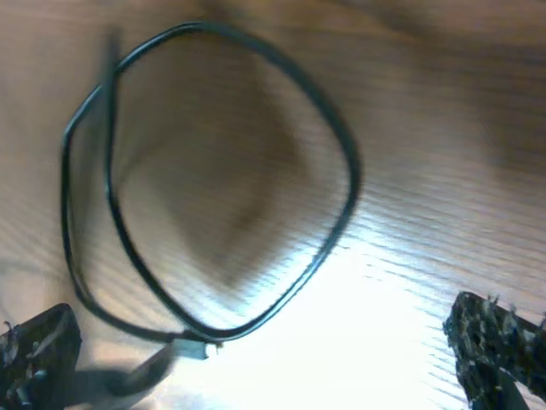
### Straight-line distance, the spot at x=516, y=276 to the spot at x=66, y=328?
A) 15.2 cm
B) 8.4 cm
A

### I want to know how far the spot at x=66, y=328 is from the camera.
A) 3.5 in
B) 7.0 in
A

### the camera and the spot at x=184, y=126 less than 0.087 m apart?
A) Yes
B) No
B

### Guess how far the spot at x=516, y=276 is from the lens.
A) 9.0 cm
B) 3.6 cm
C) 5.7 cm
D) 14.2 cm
D

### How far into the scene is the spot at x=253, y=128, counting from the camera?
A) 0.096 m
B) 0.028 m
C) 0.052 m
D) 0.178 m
D

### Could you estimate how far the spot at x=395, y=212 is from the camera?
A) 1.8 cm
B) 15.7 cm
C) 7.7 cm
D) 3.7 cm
B

